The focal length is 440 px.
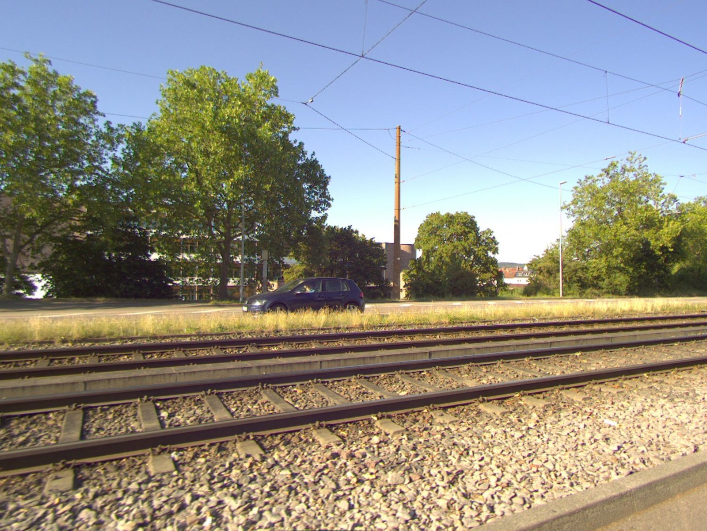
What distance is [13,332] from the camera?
7719mm

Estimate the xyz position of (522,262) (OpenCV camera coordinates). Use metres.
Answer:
(16.61, -0.32, 44.03)

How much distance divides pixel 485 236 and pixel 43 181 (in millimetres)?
43778

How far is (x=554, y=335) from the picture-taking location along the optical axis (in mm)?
8953

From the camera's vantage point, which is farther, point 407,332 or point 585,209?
point 585,209

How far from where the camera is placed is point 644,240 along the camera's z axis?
168ft

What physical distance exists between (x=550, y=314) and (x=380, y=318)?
6454 millimetres

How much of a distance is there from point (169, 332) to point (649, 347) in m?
9.62

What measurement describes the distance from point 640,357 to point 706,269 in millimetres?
77069

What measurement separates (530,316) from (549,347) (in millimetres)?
6537

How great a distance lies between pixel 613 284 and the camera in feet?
151

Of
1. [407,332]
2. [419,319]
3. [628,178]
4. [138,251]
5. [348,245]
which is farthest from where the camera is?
[628,178]

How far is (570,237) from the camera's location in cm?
4529

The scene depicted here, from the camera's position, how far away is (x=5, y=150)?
1775 centimetres

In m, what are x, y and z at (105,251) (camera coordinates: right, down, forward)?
(-15.25, -0.82, 25.97)

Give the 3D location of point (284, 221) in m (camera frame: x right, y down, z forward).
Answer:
(-4.39, -2.63, 27.17)

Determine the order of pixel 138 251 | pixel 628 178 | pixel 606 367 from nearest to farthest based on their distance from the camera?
pixel 606 367
pixel 138 251
pixel 628 178

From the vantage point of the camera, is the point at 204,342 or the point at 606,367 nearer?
the point at 606,367

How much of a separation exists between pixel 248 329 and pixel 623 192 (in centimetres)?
4686

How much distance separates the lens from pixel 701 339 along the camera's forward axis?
32.6ft

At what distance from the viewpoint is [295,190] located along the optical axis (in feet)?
84.6

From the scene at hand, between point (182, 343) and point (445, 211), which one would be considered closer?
point (182, 343)

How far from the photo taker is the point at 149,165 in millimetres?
23397
